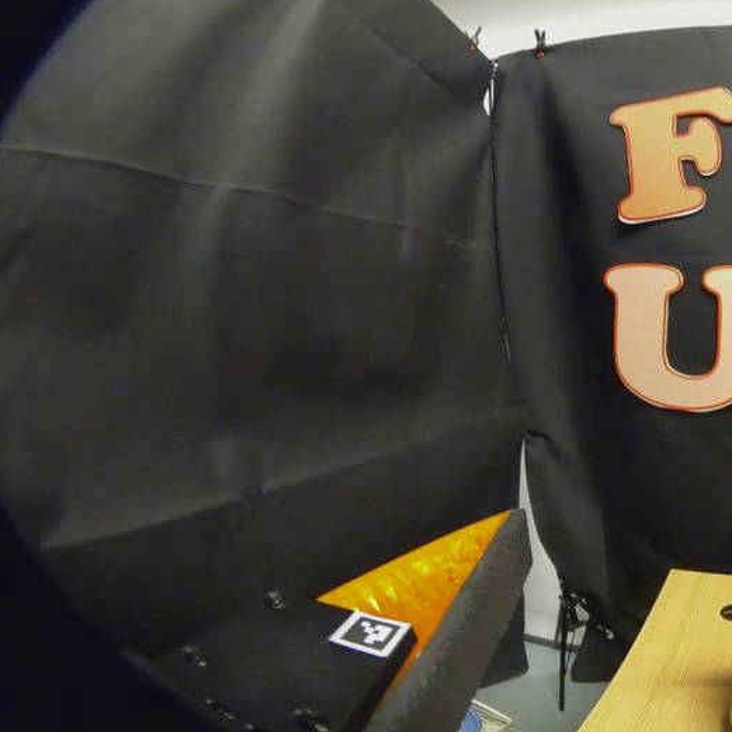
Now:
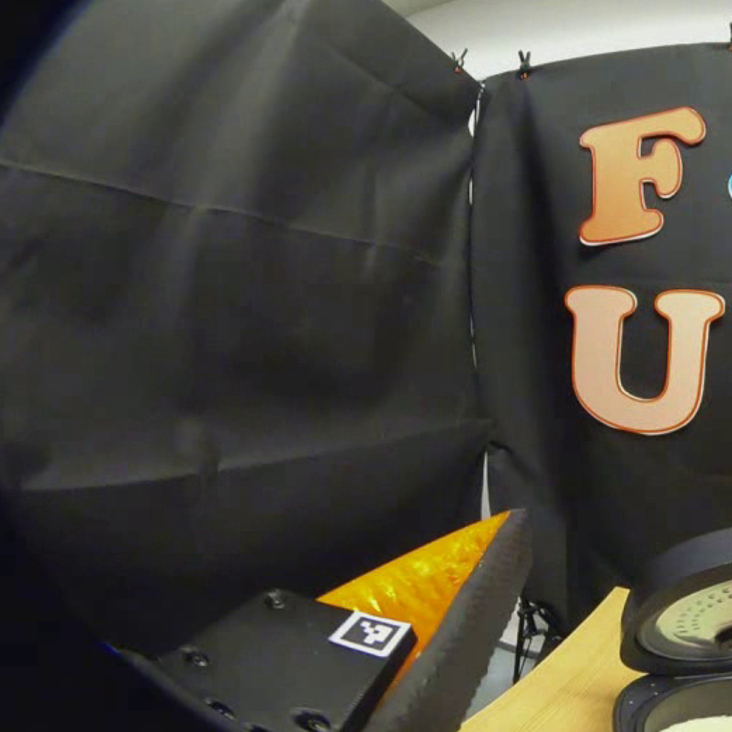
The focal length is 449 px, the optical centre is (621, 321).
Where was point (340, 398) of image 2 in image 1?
[384, 394]
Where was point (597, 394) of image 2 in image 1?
[643, 373]
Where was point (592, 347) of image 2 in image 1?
[636, 326]
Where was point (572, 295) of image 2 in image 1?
[613, 274]
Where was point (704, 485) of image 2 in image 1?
out of view
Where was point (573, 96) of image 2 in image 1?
[598, 75]
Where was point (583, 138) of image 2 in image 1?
[614, 116]
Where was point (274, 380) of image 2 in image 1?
[314, 379]
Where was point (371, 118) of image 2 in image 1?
[396, 93]
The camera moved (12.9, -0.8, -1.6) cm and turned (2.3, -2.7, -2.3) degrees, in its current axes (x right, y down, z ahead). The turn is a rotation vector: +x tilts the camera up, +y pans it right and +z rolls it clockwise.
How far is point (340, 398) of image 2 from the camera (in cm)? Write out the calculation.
Same point in image 1: (384, 394)
Lens distortion: too large to triangulate
Depth ~ 61.3 cm
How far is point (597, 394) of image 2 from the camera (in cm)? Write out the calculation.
Same point in image 1: (643, 373)
Lens distortion: too large to triangulate
Depth ~ 88.5 cm
